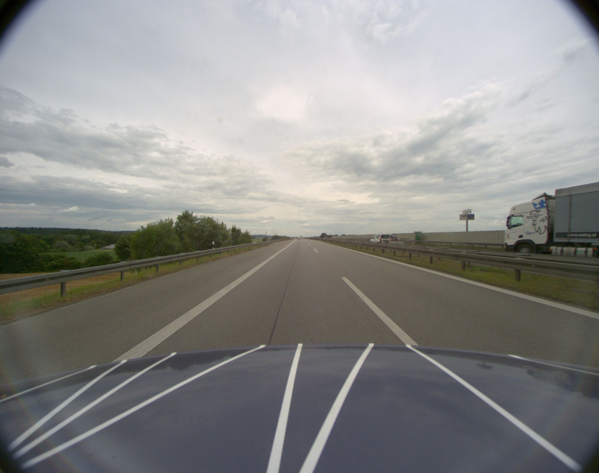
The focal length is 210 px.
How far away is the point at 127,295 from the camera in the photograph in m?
6.39

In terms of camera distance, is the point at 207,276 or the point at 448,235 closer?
the point at 207,276

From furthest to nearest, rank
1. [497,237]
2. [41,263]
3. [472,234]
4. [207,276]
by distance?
[41,263], [472,234], [497,237], [207,276]

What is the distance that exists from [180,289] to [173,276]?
113 inches

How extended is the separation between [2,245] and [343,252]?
9342 cm

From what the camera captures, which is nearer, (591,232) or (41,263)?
(591,232)

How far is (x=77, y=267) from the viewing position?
63906 millimetres

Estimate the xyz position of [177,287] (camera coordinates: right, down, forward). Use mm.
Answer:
(-4288, 1691, 7333)

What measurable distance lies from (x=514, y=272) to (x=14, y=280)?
3370 inches

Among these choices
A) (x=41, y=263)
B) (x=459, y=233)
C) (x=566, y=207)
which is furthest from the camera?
(x=41, y=263)

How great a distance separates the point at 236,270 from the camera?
34.8 feet

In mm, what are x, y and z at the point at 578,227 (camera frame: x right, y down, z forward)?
(13716, -578, 10388)

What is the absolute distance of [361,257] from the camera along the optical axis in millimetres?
14759

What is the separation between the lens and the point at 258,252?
22259 mm

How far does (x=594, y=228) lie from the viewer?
32.4 ft

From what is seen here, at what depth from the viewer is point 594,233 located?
981 cm

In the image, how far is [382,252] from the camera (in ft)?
56.8

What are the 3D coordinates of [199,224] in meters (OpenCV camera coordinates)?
(-11.65, -1.64, 24.12)

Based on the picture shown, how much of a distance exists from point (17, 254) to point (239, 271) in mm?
90242

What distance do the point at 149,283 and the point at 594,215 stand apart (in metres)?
19.8

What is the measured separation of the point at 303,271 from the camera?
9.86 m

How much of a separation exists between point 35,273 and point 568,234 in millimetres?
99618
